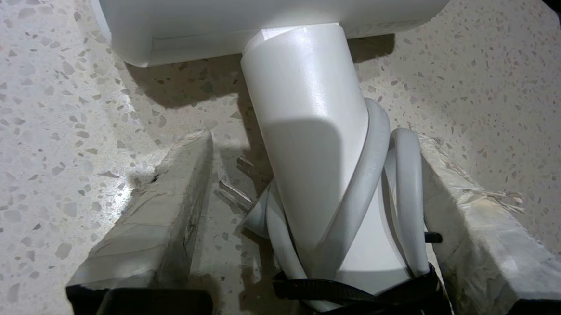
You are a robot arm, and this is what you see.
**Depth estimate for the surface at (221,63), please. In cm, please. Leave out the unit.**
17.0

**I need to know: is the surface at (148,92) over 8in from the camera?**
nope

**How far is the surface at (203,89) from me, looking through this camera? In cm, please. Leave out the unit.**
16.3

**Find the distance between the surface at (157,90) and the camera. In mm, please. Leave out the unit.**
155

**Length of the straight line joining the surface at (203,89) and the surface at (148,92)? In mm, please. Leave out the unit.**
27

